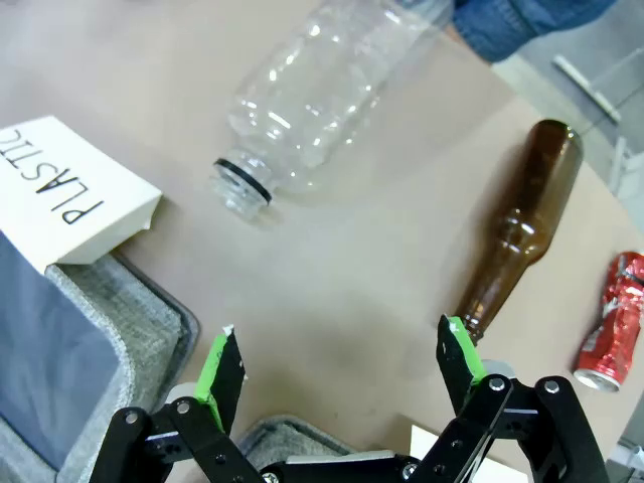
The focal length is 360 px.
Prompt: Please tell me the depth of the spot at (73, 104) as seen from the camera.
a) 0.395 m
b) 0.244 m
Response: b) 0.244 m

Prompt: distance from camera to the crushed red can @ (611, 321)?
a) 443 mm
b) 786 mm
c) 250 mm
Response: c) 250 mm

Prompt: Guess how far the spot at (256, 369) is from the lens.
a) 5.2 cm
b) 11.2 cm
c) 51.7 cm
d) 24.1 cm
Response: d) 24.1 cm

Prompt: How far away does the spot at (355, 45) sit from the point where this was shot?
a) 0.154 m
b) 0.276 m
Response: b) 0.276 m

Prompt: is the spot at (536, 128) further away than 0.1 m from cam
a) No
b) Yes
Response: b) Yes

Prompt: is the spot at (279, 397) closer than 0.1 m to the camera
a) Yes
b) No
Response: b) No

